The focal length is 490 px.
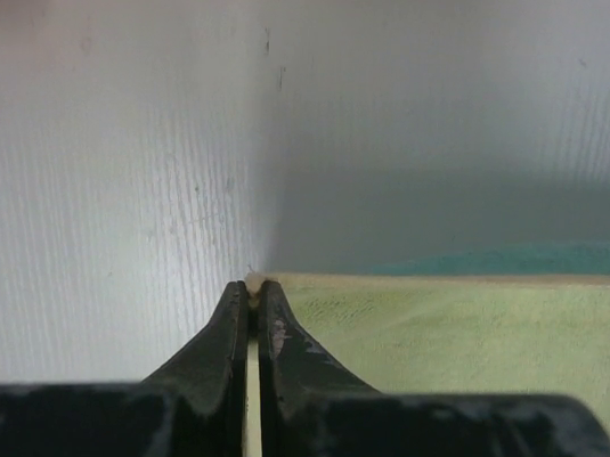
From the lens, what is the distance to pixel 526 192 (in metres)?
0.24

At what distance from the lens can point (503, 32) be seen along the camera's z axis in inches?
8.61

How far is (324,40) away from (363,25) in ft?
0.06

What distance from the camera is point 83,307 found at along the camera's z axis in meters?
0.24

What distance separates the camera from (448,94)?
224mm

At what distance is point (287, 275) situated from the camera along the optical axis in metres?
0.23

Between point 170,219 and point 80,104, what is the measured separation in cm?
6.6

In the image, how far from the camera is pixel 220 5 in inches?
8.17

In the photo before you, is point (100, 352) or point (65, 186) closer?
point (65, 186)

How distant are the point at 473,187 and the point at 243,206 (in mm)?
107

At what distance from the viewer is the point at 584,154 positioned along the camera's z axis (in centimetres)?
23.5

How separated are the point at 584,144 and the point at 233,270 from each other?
17.2cm

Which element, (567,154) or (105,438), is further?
(567,154)

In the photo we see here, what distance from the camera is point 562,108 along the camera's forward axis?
0.23 meters

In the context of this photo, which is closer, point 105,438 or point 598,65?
point 105,438

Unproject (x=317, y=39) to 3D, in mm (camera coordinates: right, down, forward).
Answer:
(5, -82, 214)

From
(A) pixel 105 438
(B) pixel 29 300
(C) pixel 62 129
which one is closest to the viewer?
(A) pixel 105 438

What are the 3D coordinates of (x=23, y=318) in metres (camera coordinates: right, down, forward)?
(-0.144, 0.046, 0.239)

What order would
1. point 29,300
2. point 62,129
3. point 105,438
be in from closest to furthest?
point 105,438 → point 62,129 → point 29,300

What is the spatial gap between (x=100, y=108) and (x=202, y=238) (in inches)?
2.97

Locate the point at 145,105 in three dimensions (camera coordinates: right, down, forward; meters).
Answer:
(-0.072, -0.055, 0.216)

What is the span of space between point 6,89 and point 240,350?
190 millimetres

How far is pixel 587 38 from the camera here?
0.22 metres
